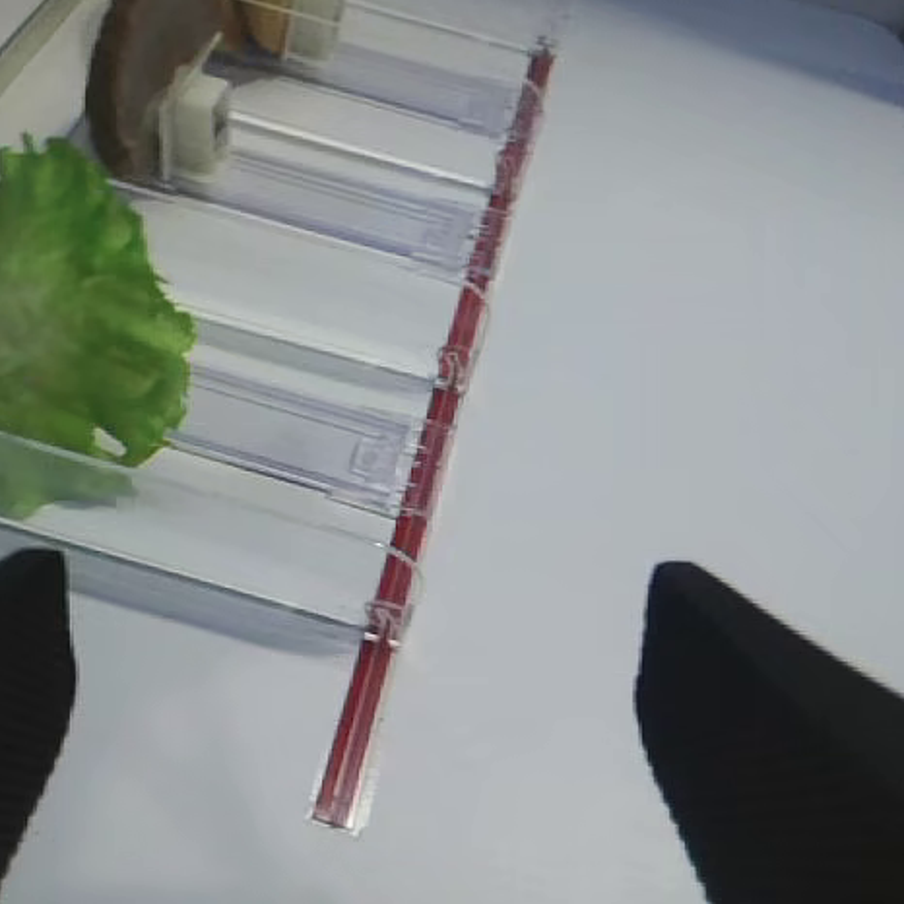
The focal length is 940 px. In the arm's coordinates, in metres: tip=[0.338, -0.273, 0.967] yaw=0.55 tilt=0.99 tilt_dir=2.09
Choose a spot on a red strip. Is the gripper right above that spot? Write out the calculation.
Red strip: pixel (361, 705)
Where the gripper would land: (335, 855)
Offset right in the picture ≈ 0.007 m
Offset up in the picture ≈ 0.042 m
Picture right, in the arm's axes = (cos(yaw), sin(yaw)) = (cos(0.55), sin(0.55)) = (0.853, 0.523)
Picture up, in the arm's axes = (-sin(yaw), cos(yaw)) = (-0.523, 0.853)
Move = offset right × picture right + offset up × picture up = 0.007 × (0.853, 0.523) + 0.042 × (-0.523, 0.853) = (-0.016, 0.039) m
Target = tip + move = (0.338, -0.273) + (-0.016, 0.039) = (0.322, -0.234) m
Length of the move = √((-0.016)² + 0.039²) = 0.042 m
Lined up (within 0.02 m)? 0.042 ≥ 0.02, so no
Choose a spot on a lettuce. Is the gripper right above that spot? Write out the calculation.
Lettuce: pixel (68, 346)
Where the gripper would land: (335, 855)
Offset right in the picture ≈ -0.083 m
Offset up in the picture ≈ 0.127 m
Picture right, in the arm's axes = (cos(yaw), sin(yaw)) = (cos(0.55), sin(0.55)) = (0.853, 0.523)
Picture up, in the arm's axes = (-sin(yaw), cos(yaw)) = (-0.523, 0.853)
Move = offset right × picture right + offset up × picture up = -0.083 × (0.853, 0.523) + 0.127 × (-0.523, 0.853) = (-0.137, 0.065) m
Target = tip + move = (0.338, -0.273) + (-0.137, 0.065) = (0.201, -0.208) m
Length of the move = √((-0.137)² + 0.065²) = 0.152 m
Lined up (within 0.02 m)? 0.152 ≥ 0.02, so no
